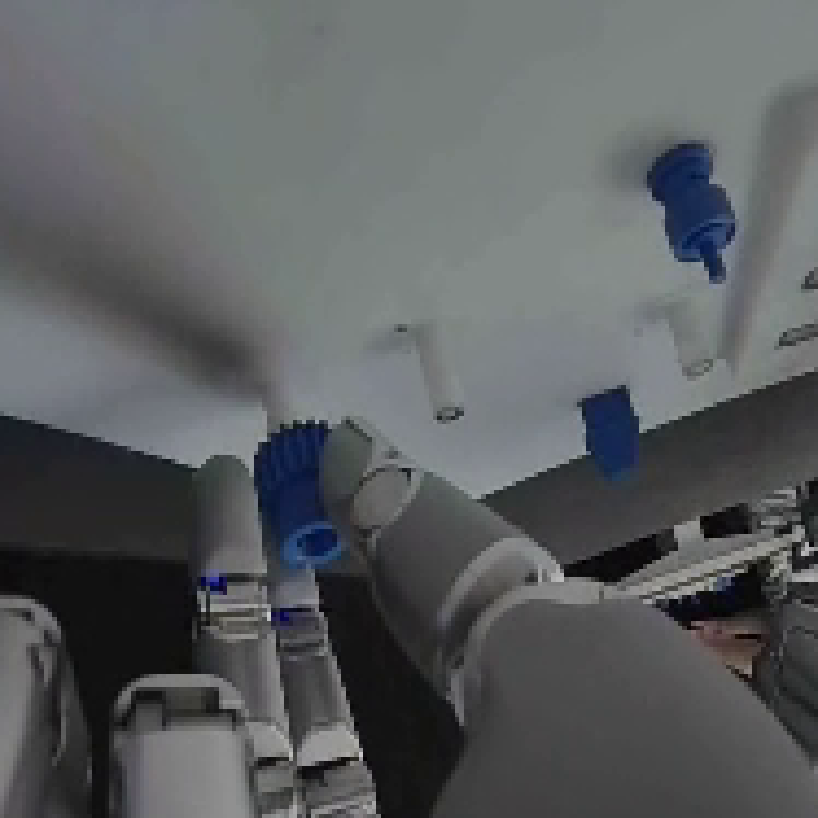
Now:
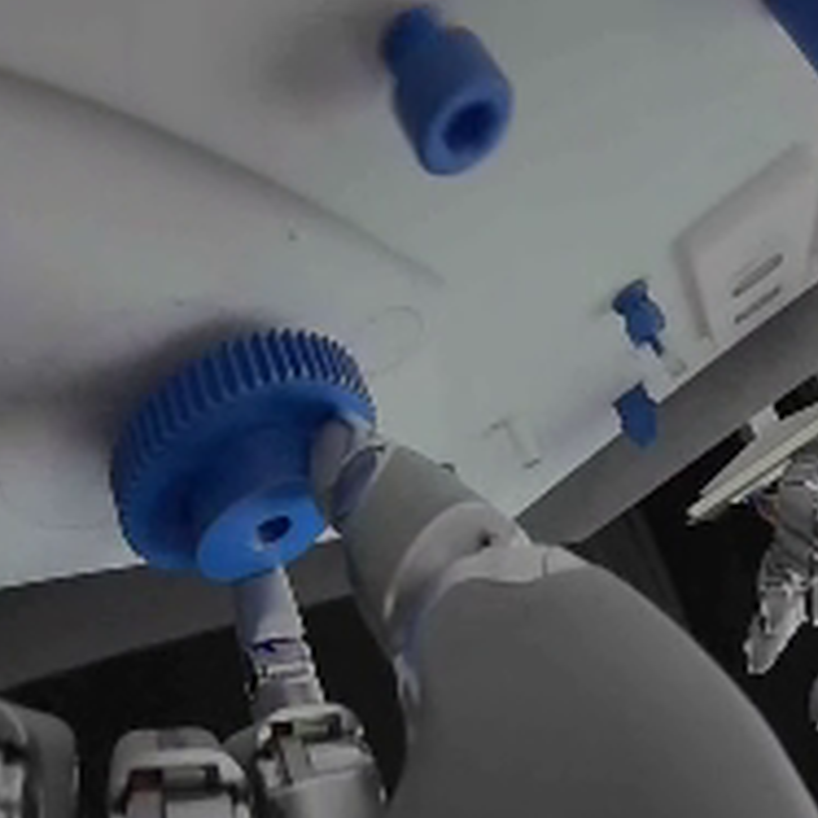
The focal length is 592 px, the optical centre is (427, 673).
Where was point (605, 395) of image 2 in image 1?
[572, 391]
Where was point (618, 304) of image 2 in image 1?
[664, 177]
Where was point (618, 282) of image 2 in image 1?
[679, 126]
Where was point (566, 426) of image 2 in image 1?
[510, 406]
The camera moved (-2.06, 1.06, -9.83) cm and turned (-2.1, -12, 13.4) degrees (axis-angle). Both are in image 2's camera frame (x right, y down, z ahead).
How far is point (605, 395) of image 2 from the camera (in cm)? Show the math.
Match in image 1: (572, 391)
Lens distortion: too large to triangulate
Depth by eye ≈ 26.2 cm
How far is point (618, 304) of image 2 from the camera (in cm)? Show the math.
Match in image 1: (664, 177)
Lens distortion: too large to triangulate
Depth by eye ≈ 17.7 cm
